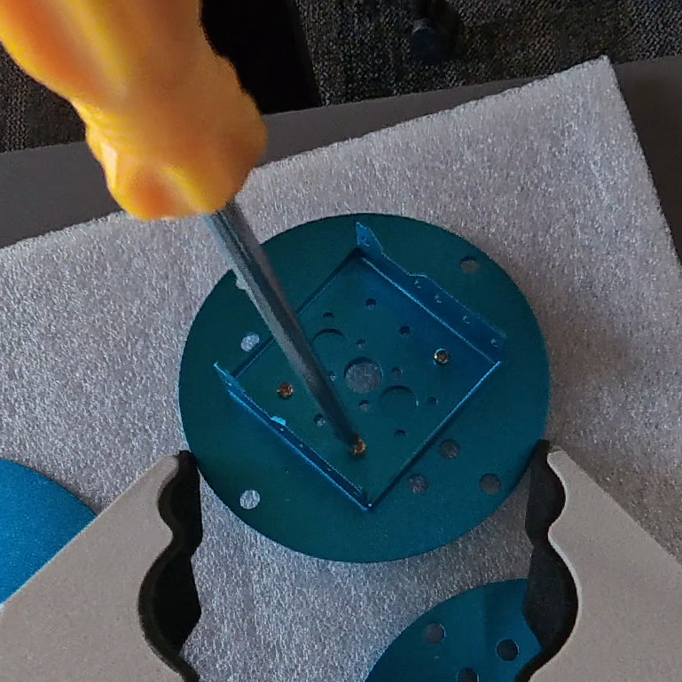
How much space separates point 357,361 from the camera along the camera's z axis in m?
0.149

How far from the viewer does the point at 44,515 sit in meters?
0.160

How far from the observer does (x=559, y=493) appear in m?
0.113

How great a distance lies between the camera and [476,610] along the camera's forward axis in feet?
0.442

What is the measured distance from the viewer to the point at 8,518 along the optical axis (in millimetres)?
162

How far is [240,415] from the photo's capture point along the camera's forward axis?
0.144 m

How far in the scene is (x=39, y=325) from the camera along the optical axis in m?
0.185
